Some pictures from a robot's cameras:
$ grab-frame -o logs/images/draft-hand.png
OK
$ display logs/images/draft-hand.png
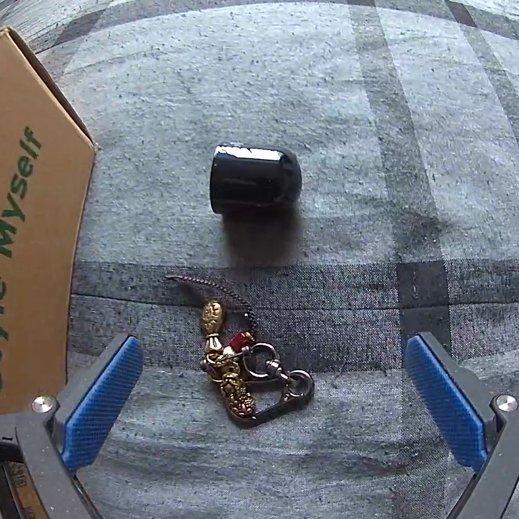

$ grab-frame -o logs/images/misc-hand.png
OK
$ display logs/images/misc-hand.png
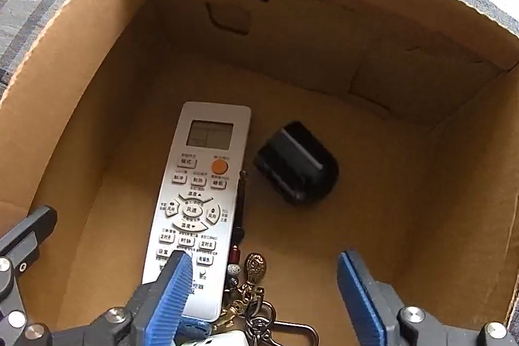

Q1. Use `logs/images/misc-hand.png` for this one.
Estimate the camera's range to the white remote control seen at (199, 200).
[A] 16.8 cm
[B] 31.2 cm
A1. [A]

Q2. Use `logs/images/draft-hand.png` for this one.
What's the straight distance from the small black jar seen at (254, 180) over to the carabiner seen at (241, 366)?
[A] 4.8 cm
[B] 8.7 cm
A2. [B]

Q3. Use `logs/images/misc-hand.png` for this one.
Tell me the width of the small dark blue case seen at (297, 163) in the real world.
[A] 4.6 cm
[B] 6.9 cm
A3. [A]

